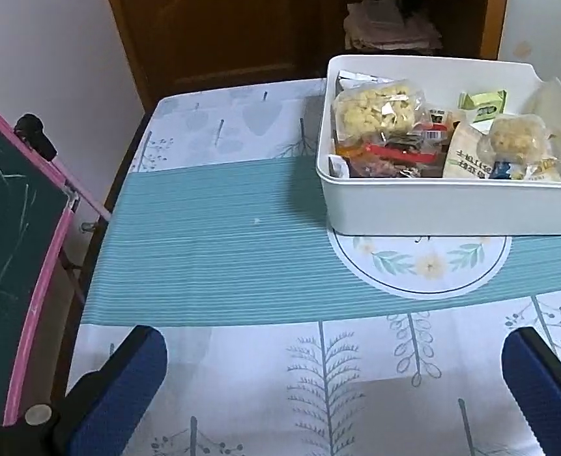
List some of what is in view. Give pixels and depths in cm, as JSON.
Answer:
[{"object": "white bin", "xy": [462, 209], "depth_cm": 34.3}, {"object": "green packet", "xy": [483, 100], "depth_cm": 46.1}, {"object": "table", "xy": [266, 395], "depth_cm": 31.3}]

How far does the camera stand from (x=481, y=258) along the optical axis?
1.185 feet

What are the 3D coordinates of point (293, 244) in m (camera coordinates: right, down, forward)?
(0.013, 0.017, 0.410)

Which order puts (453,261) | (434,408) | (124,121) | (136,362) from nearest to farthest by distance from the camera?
1. (136,362)
2. (434,408)
3. (453,261)
4. (124,121)

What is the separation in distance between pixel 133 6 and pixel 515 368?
1705mm

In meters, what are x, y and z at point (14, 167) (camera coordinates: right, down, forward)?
(-0.474, -0.099, 0.587)

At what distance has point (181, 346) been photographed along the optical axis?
0.352 m

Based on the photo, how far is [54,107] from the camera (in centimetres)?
107.6

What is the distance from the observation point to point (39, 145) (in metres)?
0.637

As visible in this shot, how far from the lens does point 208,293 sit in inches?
15.18

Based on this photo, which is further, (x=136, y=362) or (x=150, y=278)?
(x=150, y=278)

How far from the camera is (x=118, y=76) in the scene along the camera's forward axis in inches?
58.03

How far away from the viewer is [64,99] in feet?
3.686

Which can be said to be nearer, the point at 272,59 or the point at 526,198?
the point at 526,198

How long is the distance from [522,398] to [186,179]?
18.26 inches

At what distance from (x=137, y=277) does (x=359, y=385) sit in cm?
25.2

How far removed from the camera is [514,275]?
1.121ft

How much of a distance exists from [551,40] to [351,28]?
65.5 cm
